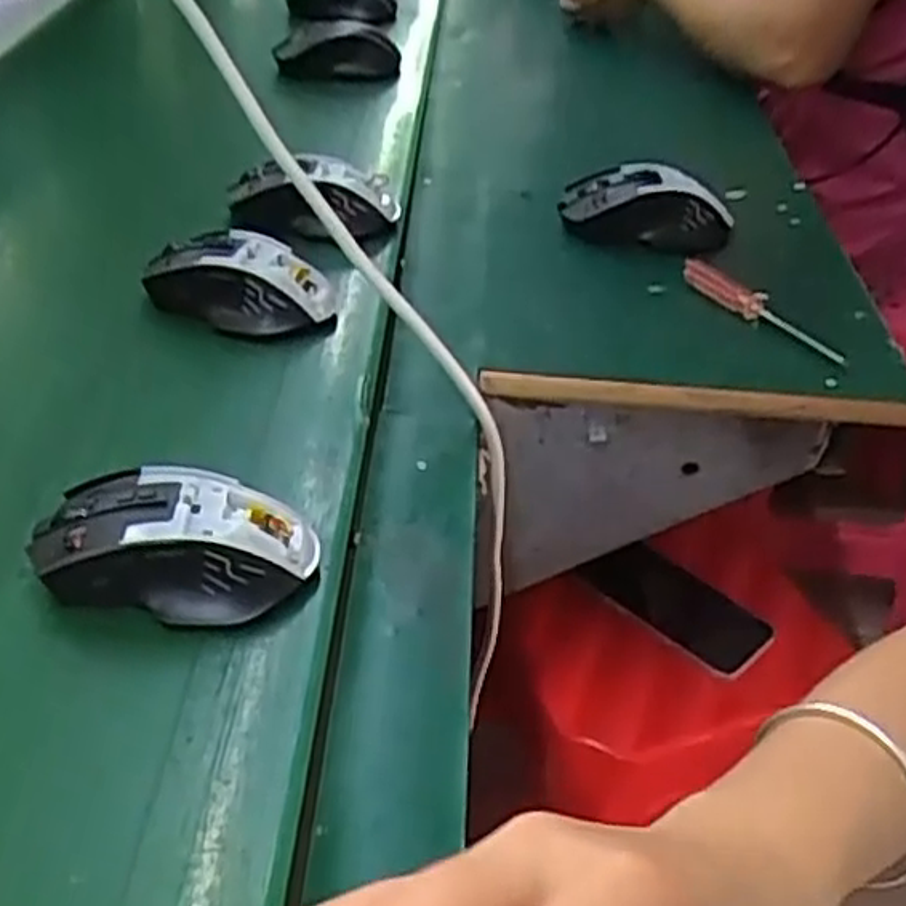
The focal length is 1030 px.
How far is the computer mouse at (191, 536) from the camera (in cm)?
42.5
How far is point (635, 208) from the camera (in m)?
0.66
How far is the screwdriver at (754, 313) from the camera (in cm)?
61.9
